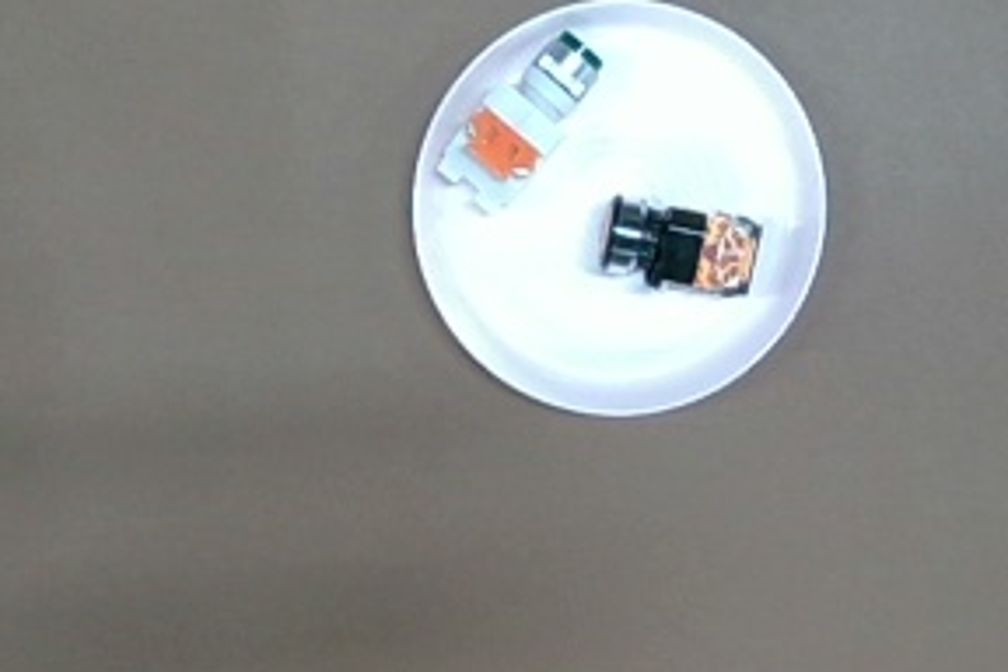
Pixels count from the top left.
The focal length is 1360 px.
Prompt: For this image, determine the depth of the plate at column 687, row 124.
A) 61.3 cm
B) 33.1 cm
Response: A

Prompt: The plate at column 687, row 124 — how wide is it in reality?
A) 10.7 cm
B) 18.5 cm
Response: B

